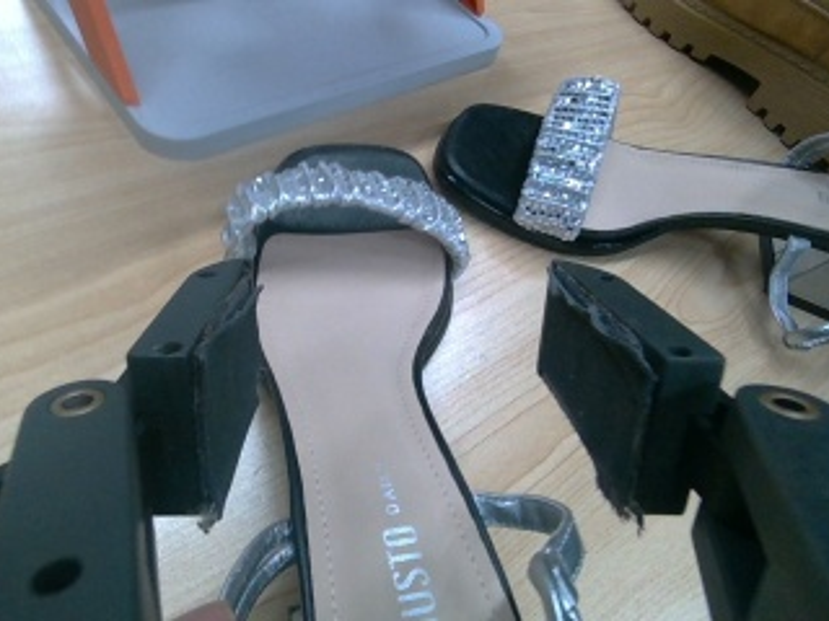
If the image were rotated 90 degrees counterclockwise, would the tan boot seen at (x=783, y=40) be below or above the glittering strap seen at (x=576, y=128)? Above.
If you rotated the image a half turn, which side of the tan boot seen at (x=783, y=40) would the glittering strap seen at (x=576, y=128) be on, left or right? Right.
